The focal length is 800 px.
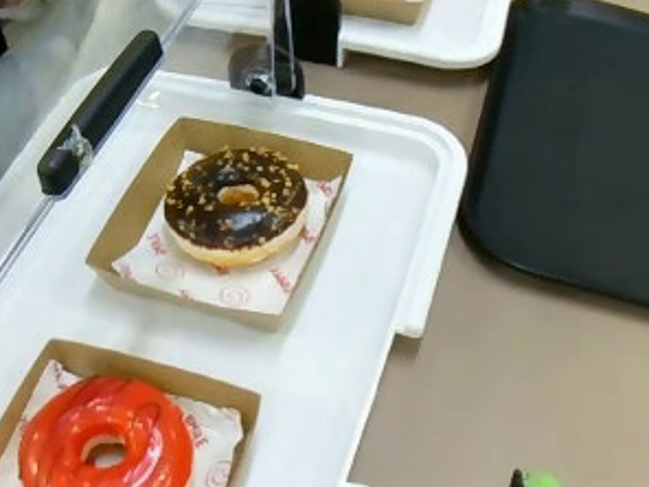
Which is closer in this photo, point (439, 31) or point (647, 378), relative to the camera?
point (647, 378)

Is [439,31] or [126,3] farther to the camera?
[439,31]

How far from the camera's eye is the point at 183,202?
19.90 inches

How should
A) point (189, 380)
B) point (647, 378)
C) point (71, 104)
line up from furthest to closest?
point (647, 378) → point (189, 380) → point (71, 104)

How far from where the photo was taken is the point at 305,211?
0.511 meters

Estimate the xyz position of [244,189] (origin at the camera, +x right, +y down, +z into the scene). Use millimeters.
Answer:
(-52, -35, 518)

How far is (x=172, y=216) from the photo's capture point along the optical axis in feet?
1.636

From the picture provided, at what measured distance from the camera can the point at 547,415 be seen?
44.5 cm

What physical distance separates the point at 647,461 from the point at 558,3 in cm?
45.6

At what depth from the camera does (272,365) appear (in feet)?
1.505

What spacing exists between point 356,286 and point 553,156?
200 mm

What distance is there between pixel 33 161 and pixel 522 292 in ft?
1.051

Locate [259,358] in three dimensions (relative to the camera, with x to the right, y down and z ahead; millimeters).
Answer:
(-37, 67, 461)

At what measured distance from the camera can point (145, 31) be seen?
33.3 cm

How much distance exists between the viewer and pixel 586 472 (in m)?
0.421

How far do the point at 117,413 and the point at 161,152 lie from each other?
211mm

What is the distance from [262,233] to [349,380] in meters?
0.108

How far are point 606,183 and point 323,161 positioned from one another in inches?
8.39

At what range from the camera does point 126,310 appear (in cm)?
47.9

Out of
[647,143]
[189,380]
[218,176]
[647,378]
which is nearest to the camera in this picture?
[189,380]

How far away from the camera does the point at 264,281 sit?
49.1 centimetres

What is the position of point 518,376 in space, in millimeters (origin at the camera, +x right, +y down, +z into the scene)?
(117, 78, 462)

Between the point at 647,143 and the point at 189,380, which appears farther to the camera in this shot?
the point at 647,143
